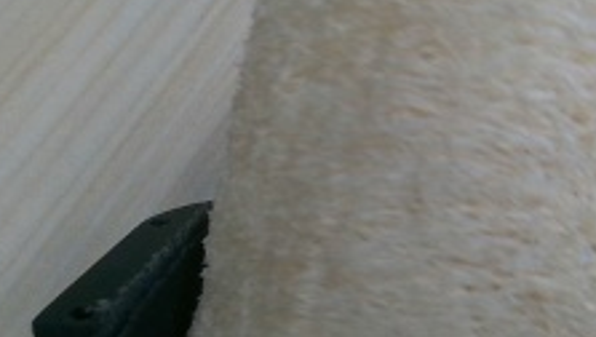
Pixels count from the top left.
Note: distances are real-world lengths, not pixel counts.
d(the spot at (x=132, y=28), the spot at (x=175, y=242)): 3.0 inches
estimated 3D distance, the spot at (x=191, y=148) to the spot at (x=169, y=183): 0.3 inches
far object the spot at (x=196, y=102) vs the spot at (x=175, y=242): the spot at (x=196, y=102)
